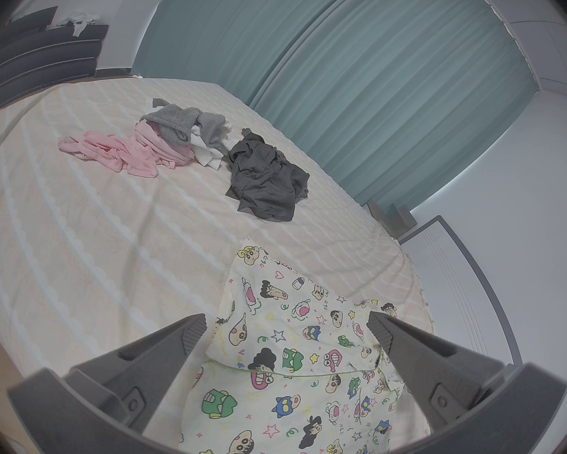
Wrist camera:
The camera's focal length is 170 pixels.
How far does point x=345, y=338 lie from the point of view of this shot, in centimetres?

37.3 centimetres

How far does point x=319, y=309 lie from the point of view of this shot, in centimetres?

38.2 centimetres

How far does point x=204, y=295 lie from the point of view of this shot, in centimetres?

26.1 centimetres

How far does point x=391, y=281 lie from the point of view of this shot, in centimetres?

69.0 centimetres

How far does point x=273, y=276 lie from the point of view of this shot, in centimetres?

36.7 centimetres

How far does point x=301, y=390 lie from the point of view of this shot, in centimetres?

23.8 centimetres

